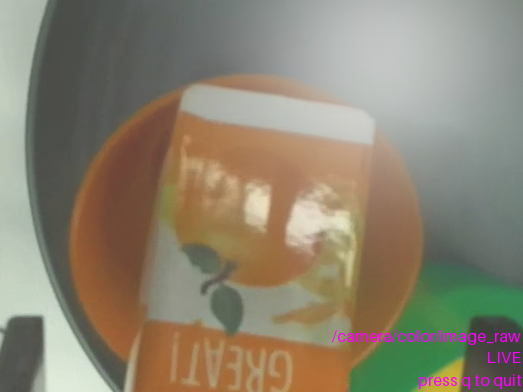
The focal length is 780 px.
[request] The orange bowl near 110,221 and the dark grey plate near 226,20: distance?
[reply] Just about 89 mm.
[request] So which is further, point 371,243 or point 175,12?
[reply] The more distant is point 175,12.
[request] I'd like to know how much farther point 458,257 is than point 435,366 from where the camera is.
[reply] Looks like 77 mm.
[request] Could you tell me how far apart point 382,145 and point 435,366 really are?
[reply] Straight line: 59 mm.
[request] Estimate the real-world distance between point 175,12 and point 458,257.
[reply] Straight line: 123 mm.
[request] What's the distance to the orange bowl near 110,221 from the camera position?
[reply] Roughly 182 mm.
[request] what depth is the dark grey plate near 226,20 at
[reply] It's roughly 244 mm from the lens.
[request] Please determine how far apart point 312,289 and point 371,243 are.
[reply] 32 mm
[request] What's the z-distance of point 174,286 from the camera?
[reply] Approximately 152 mm.
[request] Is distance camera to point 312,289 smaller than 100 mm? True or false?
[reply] False.
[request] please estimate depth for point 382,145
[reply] 174 mm from the camera.
